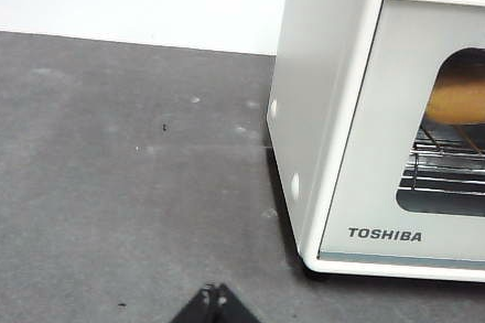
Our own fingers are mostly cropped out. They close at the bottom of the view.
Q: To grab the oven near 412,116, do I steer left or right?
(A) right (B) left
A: A
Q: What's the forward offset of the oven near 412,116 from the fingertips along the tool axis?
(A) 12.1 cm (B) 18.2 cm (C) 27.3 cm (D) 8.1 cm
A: A
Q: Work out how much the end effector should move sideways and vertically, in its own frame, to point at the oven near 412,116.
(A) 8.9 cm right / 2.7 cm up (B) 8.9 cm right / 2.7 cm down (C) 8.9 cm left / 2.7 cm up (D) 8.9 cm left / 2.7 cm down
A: A
